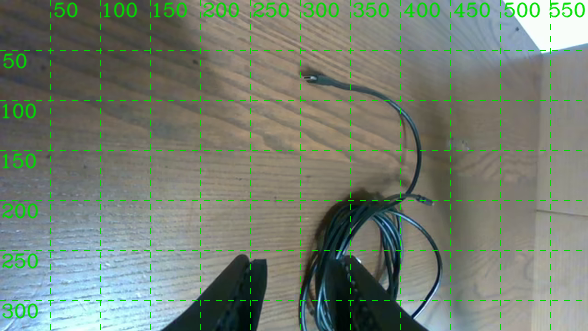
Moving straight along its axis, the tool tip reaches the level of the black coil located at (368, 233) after 17.9 centimeters.
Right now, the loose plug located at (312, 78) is 19.5 centimeters from the gripper tips.
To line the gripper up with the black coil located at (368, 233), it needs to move 7.7 centimeters right.
